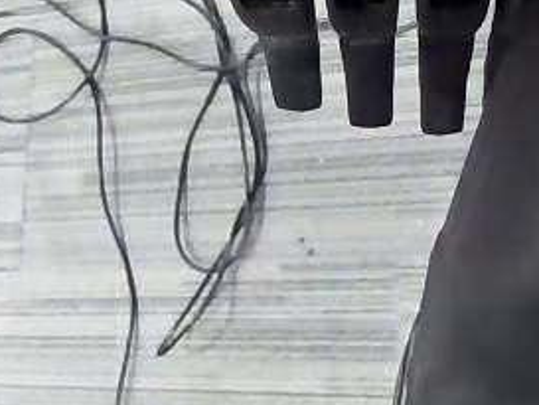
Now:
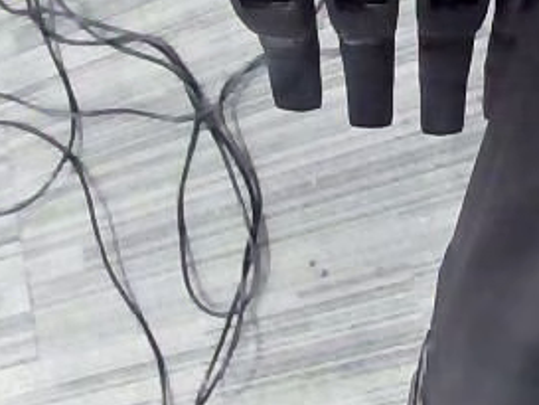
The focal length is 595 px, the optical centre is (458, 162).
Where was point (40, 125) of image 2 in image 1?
[68, 43]
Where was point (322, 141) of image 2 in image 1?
[338, 121]
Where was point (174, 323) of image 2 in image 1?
[155, 266]
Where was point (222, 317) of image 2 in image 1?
[202, 272]
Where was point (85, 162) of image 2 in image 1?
[104, 90]
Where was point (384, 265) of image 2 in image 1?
[370, 258]
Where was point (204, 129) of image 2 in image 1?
[225, 83]
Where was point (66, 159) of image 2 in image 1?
[86, 82]
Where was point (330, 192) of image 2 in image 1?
[334, 174]
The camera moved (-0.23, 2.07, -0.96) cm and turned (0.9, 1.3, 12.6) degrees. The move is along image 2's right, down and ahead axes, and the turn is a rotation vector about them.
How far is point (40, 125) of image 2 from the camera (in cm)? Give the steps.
Match in image 1: (68, 43)
Lens distortion: small
With the camera's turn undone = (68, 43) rotated by (-0.9, -1.3, -12.6) degrees = (33, 141)
Shift in y = 141 − 125 = 16 px
Pixels from centre = 141 − 162 = -21 px
Depth = (focal length × move down − pixels from centre × move ahead) ÷ shift = (595 × 2.07 − (-21) × (-0.96)) ÷ 16 = (1231.65 − 20.16) ÷ 16 = 1211.49 ÷ 16 = 75.7 cm
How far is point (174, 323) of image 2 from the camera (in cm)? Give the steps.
Match in image 1: (155, 266)
Lens distortion: small
With the camera's turn undone = (155, 266) rotated by (-0.9, -1.3, -12.6) degrees = (168, 343)
Shift in y = 343 − 323 = 20 px
Pixels from centre = 343 − 162 = 181 px
Depth = (focal length × move down − pixels from centre × move ahead) ÷ shift = (595 × 2.07 − 181 × (-0.96)) ÷ 20 = (1231.65 − (-173.76)) ÷ 20 = 1405.41 ÷ 20 = 70.3 cm
